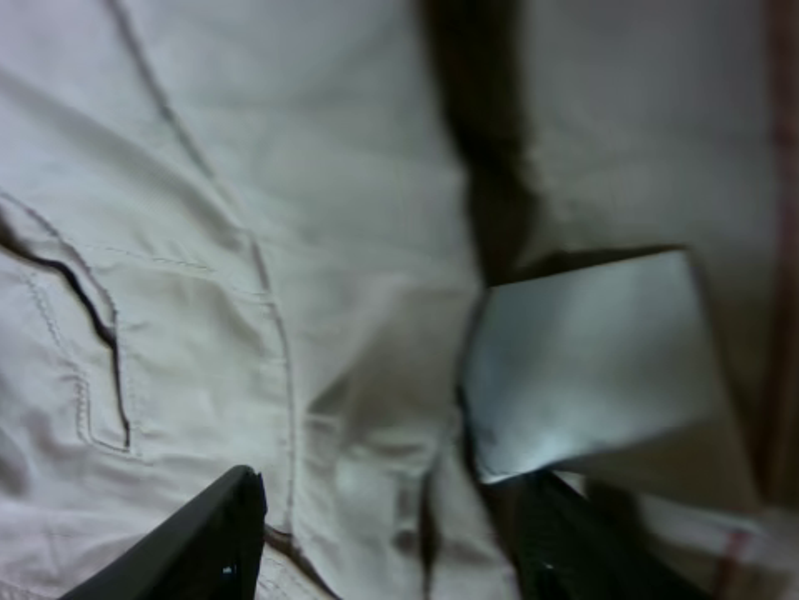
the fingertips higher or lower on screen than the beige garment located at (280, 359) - Lower
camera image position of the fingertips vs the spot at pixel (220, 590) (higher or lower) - Higher
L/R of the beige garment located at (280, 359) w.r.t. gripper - Left
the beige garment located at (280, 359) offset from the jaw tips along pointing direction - 0.015 metres
